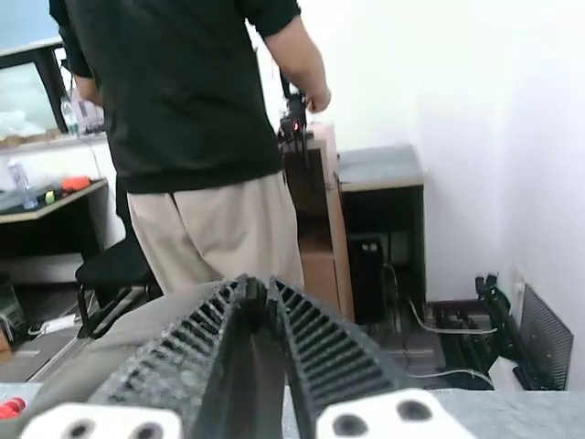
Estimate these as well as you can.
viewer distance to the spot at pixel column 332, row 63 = 1.58 m
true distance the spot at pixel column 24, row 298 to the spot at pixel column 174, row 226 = 2.29 m
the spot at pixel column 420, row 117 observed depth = 1.53 m
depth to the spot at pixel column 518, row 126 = 1.23 m
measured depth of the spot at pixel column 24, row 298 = 2.59 m
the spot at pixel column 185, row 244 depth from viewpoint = 0.86 m
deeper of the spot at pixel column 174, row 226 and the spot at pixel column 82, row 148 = The spot at pixel column 82, row 148
